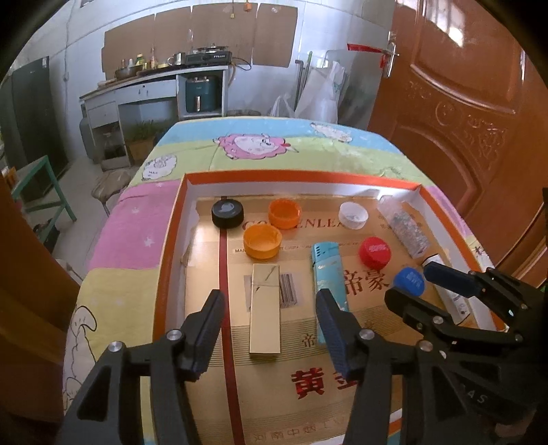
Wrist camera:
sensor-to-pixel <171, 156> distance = 28 centimeters.
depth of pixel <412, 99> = 53 centimeters.
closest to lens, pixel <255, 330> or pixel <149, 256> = Pixel <255, 330>.
